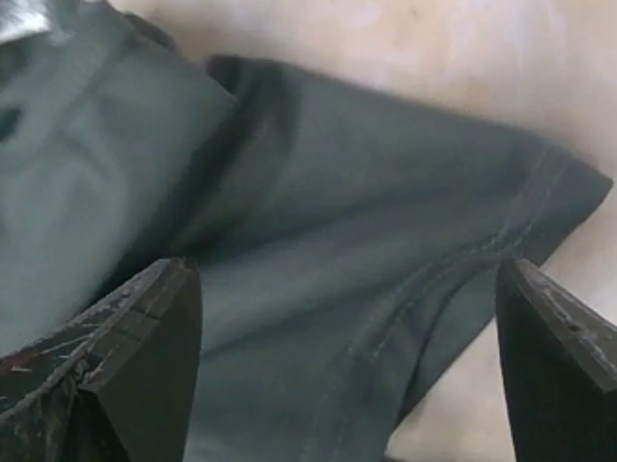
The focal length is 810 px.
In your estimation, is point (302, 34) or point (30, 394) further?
point (302, 34)

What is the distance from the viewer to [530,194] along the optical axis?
8.22 inches

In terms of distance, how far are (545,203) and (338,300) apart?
0.064 meters

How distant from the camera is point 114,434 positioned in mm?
102

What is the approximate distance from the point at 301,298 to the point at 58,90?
0.087 metres

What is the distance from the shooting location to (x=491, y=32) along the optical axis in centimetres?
21.2

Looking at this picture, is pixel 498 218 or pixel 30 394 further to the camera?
pixel 498 218

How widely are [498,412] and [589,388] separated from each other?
0.136 metres

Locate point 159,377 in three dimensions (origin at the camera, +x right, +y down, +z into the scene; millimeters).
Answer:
(-22, 21, 123)

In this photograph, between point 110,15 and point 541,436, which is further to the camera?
point 110,15

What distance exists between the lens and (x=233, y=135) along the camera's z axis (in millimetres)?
235

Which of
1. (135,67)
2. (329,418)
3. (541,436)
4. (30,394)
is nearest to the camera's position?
(30,394)

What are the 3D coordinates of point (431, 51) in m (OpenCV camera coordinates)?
(0.034, -0.050, 0.217)

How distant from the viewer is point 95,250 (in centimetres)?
22.0

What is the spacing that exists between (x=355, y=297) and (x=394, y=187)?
0.108 ft

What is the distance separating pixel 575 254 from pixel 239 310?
0.308ft

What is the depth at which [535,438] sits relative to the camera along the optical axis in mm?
117

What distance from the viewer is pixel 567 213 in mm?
206

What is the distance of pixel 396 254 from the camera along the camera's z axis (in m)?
0.224

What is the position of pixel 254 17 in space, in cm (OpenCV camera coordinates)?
(-1.5, -6.2, 23.1)

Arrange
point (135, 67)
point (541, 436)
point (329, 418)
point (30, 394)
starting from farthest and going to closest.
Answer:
point (329, 418) → point (135, 67) → point (541, 436) → point (30, 394)

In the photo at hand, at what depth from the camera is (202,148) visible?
0.700ft
